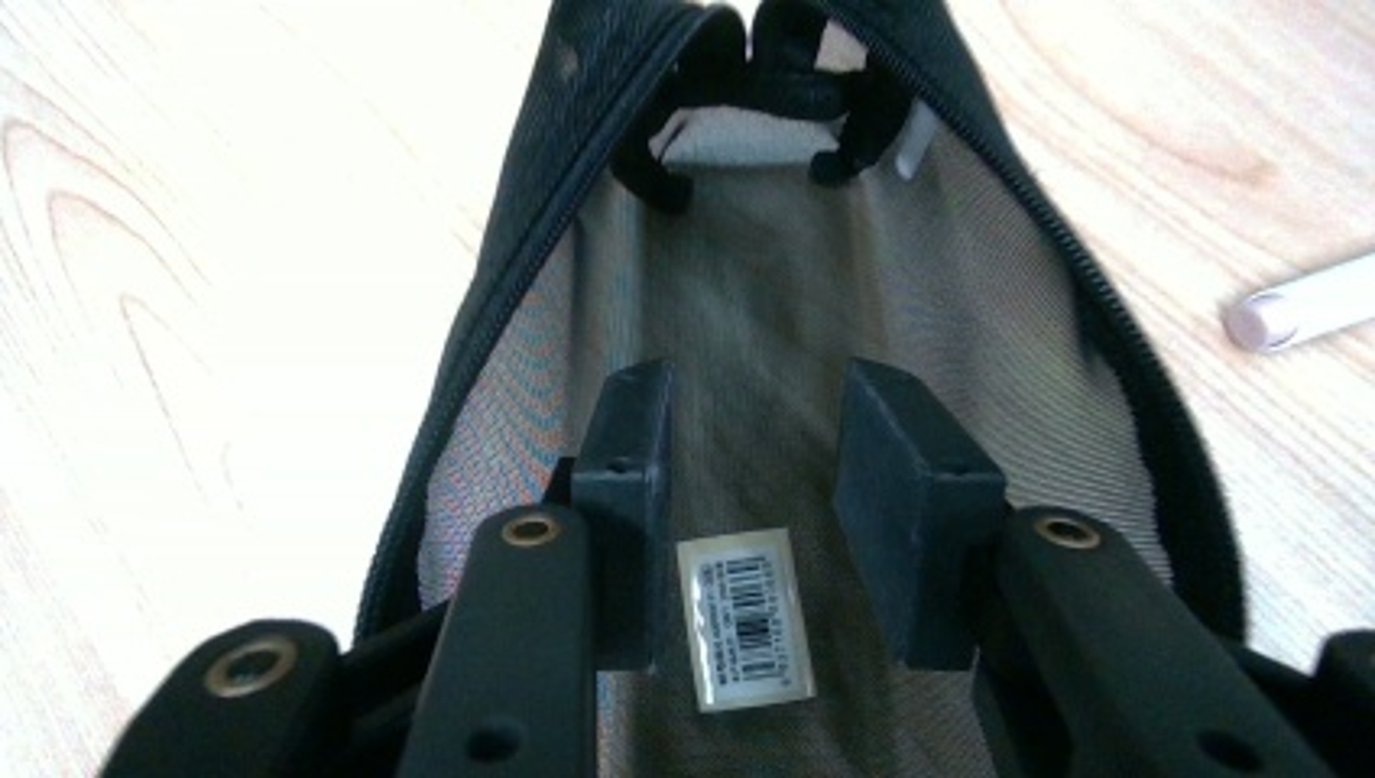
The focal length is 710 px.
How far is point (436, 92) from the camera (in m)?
0.18
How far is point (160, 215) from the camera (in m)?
0.18
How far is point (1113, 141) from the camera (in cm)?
16.9
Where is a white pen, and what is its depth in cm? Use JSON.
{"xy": [1321, 303], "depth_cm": 14.5}
